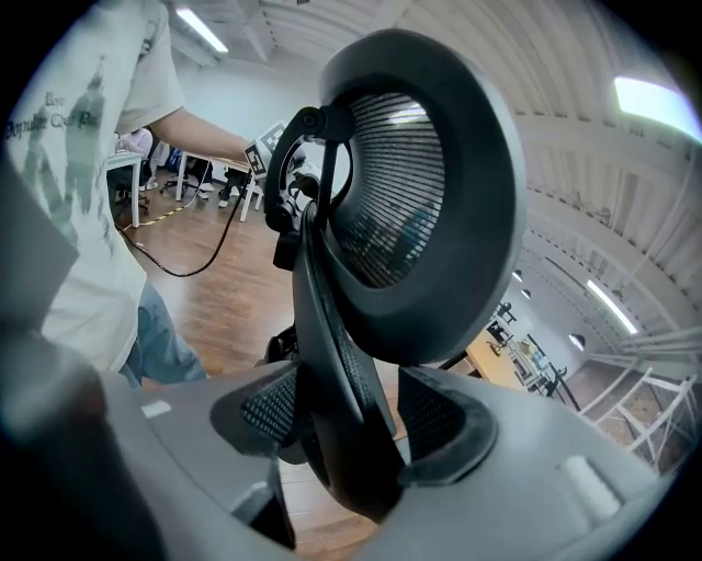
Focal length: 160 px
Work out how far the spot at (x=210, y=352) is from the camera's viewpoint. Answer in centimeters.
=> about 81 centimeters
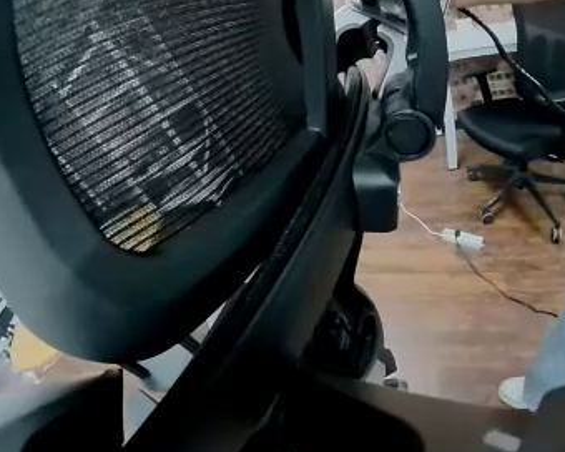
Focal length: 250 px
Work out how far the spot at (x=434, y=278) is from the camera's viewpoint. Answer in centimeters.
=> about 125 centimeters
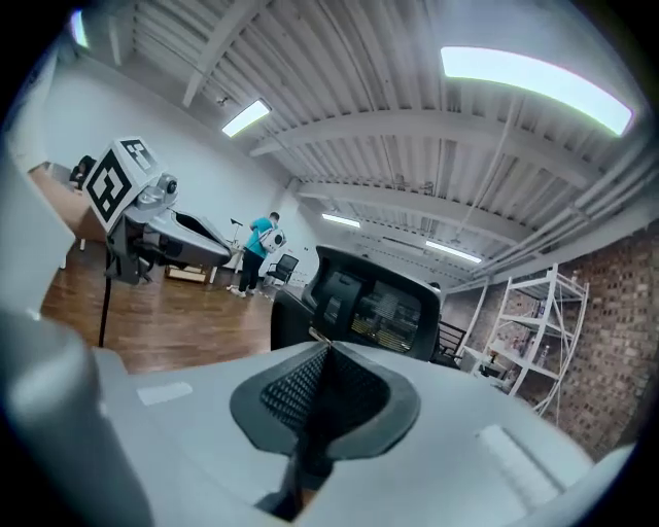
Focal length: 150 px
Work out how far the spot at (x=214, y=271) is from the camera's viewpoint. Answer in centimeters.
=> about 252 centimeters
